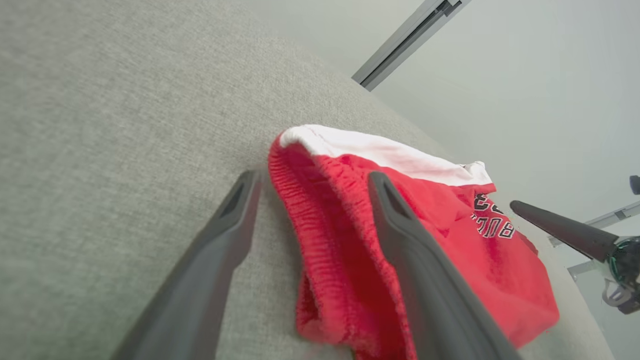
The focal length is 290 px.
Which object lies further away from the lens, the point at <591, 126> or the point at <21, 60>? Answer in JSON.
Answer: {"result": "point at <591, 126>"}
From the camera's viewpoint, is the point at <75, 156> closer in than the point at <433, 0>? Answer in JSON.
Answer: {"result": true}
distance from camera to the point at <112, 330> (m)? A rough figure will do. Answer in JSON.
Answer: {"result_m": 0.09}
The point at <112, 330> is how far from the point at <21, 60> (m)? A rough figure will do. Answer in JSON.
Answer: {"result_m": 0.11}
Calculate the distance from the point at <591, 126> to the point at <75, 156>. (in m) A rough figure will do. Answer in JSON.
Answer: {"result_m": 1.02}
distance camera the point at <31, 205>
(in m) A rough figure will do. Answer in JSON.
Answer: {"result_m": 0.09}
